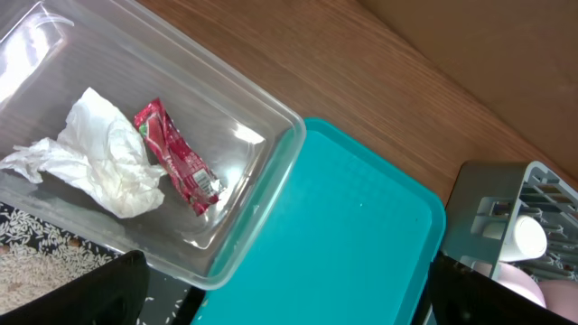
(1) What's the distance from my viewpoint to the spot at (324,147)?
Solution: 41.4 centimeters
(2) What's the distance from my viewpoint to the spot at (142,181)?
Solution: 30.2 centimeters
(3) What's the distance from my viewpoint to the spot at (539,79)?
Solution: 43.0 centimeters
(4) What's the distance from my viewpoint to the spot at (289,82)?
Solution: 40.6 centimeters
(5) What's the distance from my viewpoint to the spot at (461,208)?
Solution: 46.6 centimeters
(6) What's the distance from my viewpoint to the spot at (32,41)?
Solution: 30.5 centimeters
